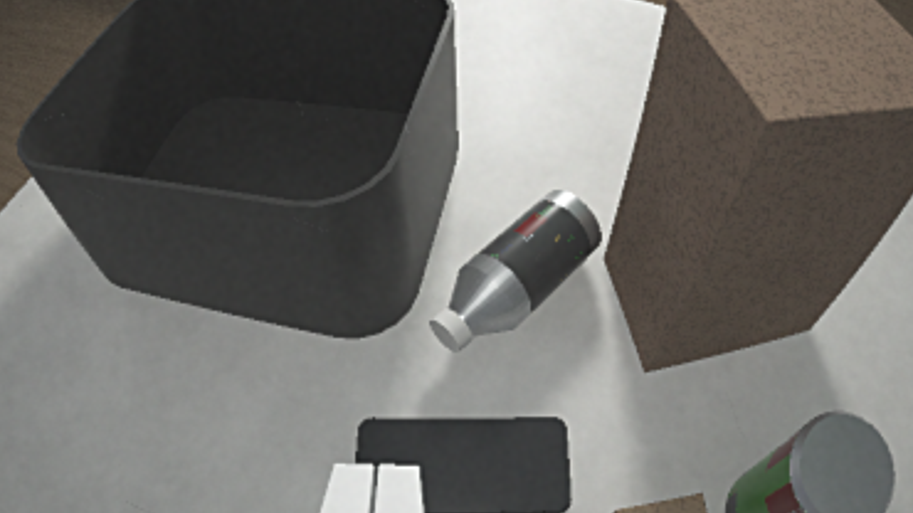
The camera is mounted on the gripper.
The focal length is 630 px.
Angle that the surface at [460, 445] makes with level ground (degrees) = 0°
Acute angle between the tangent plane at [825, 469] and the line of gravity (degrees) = 90°
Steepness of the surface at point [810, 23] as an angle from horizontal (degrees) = 0°
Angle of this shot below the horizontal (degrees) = 54°
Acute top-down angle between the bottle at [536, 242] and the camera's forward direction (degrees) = 46°
